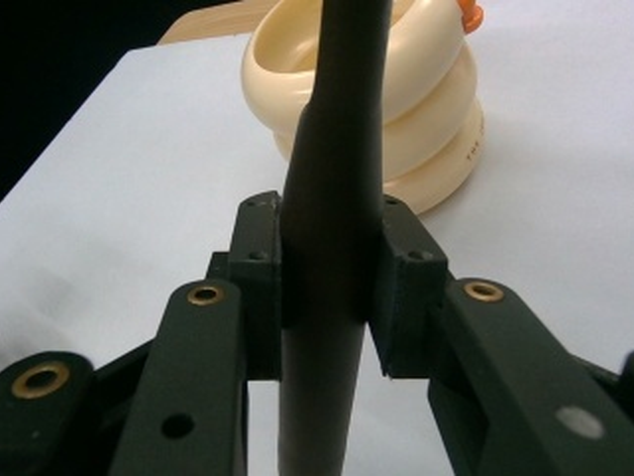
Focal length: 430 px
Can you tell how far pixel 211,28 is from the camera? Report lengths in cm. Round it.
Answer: ~52 centimetres
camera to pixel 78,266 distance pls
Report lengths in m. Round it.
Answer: ~0.34 metres
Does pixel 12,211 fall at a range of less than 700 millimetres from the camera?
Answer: yes
